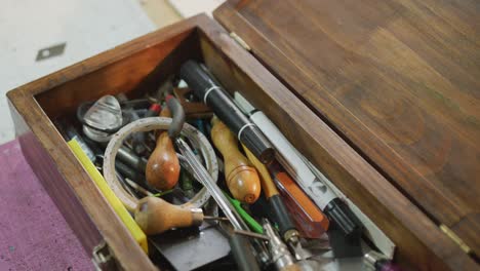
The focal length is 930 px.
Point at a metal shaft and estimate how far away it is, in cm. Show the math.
Location: (211, 186)
Endpoints: (176, 138), (246, 230)
Apparent size = √((246 − 176)² + (230 − 138)²) = 116 px
Physical size ≈ 9.2 cm
Depth = focal length × physical size / apparent size = 930 × 9.2 / 116 = 73.8 cm
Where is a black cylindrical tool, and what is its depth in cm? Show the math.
Location: (227, 110)
Endpoints: (184, 64), (272, 159)
Apparent size = √((272 − 184)² + (159 − 64)²) = 129 px
Physical size ≈ 10.9 cm
Depth = focal length × physical size / apparent size = 930 × 10.9 / 129 = 78.6 cm
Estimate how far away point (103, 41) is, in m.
1.014
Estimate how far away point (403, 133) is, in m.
0.717
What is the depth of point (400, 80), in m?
0.736
